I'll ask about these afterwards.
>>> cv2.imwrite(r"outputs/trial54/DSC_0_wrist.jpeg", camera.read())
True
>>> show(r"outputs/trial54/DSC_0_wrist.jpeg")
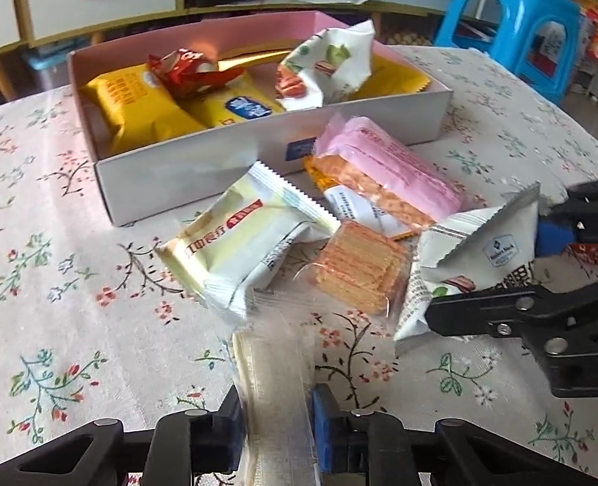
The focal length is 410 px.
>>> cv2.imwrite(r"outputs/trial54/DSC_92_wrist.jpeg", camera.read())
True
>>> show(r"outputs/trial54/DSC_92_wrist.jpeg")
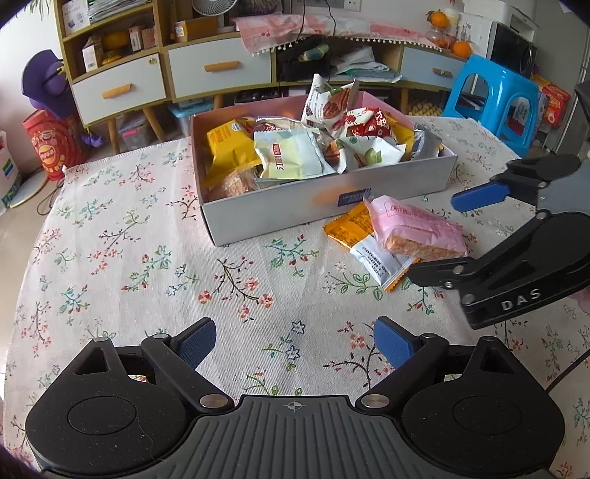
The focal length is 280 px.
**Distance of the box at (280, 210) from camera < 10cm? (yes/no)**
no

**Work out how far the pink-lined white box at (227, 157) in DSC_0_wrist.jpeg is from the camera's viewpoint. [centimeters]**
approx. 22.7cm

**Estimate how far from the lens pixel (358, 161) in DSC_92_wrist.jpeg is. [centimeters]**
approx. 23.3cm

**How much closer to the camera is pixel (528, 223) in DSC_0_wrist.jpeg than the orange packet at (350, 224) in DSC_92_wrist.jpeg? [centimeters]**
6.0cm

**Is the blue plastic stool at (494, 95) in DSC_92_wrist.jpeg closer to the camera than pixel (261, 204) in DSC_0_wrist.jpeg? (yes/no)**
no

